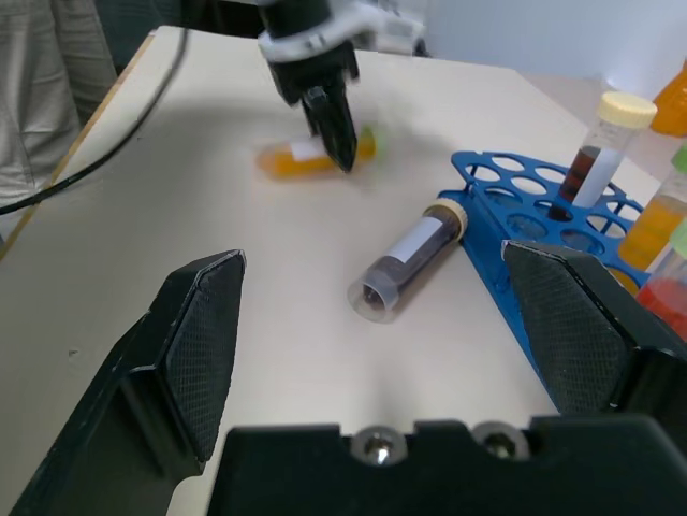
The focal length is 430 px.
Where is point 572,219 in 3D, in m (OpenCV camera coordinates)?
(0.164, -0.027, 0.295)

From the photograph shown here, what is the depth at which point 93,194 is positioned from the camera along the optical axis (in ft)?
1.009

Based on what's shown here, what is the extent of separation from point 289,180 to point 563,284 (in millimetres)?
305

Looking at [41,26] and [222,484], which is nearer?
[222,484]

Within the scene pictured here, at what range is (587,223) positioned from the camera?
30.1cm

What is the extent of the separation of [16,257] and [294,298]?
169 mm

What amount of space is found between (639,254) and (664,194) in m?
0.039

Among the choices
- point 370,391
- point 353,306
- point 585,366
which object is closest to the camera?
point 585,366

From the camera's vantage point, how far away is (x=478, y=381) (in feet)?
0.772

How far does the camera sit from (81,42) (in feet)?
3.346

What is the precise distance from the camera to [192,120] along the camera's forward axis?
0.419 metres

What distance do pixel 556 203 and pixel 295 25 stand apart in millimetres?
221

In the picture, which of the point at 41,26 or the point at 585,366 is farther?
the point at 41,26

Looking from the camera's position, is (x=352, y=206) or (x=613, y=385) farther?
(x=352, y=206)

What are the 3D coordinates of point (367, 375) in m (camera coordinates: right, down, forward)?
(0.015, 0.063, 0.227)

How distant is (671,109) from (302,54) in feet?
1.937

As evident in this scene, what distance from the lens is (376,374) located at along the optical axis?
22.9 cm

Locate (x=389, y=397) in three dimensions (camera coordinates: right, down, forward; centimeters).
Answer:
(2.6, 7.2, 22.0)

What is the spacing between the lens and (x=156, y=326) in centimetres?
6.7

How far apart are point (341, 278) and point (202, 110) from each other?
0.892 ft

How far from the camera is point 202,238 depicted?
0.291m

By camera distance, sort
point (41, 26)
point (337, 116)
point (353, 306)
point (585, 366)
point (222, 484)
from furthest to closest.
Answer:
1. point (41, 26)
2. point (337, 116)
3. point (353, 306)
4. point (585, 366)
5. point (222, 484)

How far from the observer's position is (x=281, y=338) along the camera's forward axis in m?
0.237
